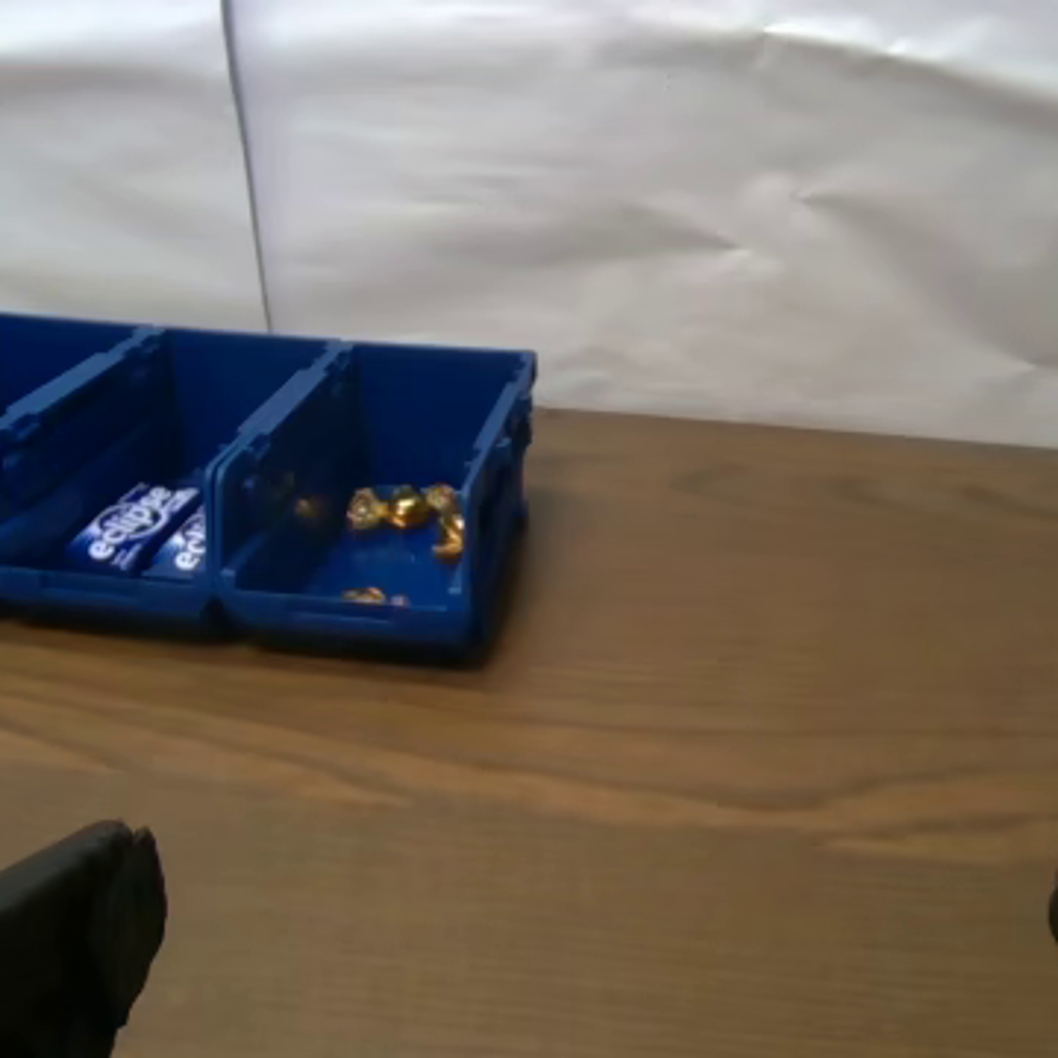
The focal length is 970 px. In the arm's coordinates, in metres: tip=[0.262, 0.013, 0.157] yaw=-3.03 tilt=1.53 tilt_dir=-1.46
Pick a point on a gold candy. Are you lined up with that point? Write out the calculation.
Gold candy: at (409, 512)
Where the gripper would land if it went straight down: below the picture
Gap right in the picture ≈ -0.102 m
Gap up in the picture ≈ 0.339 m
Picture right, in the arm's axes = (cos(yaw), sin(yaw)) = (cos(-3.03), sin(-3.03)) = (-0.994, -0.111)
Picture up, in the arm's axes = (-sin(yaw), cos(yaw)) = (0.111, -0.994)
Move = gap right * picture right + gap up * picture up = -0.102 * (-0.994, -0.111) + 0.339 * (0.111, -0.994) = (0.139, -0.326) m
Goal = tip + move = (0.262, 0.013) + (0.139, -0.326) = (0.401, -0.313) m
Distance to move = sqrt(0.139^2 + (-0.326)^2) = 0.354 m
Lined up (within 0.02 m)? 0.354 >= 0.02, so no
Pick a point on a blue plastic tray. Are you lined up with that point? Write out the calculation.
Blue plastic tray: at (98, 409)
Where the gripper would land if it went straight down: below the picture
Gap right in the picture ≈ -0.237 m
Gap up in the picture ≈ 0.328 m
Picture right, in the arm's axes = (cos(yaw), sin(yaw)) = (cos(-3.03), sin(-3.03)) = (-0.994, -0.111)
Picture up, in the arm's axes = (-sin(yaw), cos(yaw)) = (0.111, -0.994)
Move = gap right * picture right + gap up * picture up = -0.237 * (-0.994, -0.111) + 0.328 * (0.111, -0.994) = (0.272, -0.300) m
Goal = tip + move = (0.262, 0.013) + (0.272, -0.300) = (0.534, -0.287) m
Distance to move = sqrt(0.272^2 + (-0.300)^2) = 0.405 m
Lined up (within 0.02 m)? 0.405 >= 0.02, so no
